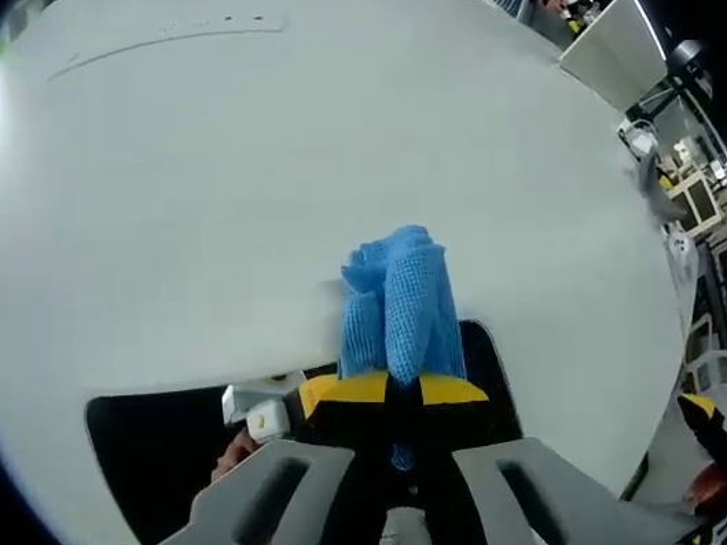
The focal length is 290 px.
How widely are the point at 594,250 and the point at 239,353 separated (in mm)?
338

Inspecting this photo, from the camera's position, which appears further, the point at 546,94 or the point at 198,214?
the point at 546,94

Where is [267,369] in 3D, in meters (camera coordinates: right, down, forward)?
(-0.044, 0.044, 0.123)

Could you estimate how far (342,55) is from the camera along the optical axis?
22.6 cm

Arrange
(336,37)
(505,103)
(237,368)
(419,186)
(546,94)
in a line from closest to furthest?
(237,368), (419,186), (336,37), (505,103), (546,94)

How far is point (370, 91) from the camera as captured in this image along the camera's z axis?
0.704 ft

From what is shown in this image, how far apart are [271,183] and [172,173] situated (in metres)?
0.064

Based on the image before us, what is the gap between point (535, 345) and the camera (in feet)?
0.580

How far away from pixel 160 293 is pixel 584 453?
0.318 metres

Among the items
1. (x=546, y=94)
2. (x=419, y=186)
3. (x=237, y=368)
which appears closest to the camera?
(x=237, y=368)

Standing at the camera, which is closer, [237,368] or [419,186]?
[237,368]

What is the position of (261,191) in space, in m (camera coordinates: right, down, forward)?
(-0.058, -0.044, 0.152)

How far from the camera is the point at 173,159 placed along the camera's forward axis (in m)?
0.140

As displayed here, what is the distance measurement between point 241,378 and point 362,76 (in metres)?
0.252

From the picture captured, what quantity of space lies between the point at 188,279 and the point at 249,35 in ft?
0.826

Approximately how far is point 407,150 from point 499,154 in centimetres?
10.9

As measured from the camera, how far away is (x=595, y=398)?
17.8 cm

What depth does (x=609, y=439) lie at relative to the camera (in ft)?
0.548

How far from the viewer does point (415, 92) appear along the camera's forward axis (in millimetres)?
235

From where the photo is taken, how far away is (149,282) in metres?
0.117

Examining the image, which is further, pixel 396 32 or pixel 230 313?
pixel 396 32

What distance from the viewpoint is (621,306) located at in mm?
234

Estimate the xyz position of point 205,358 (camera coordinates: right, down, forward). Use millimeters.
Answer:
(-73, 40, 115)
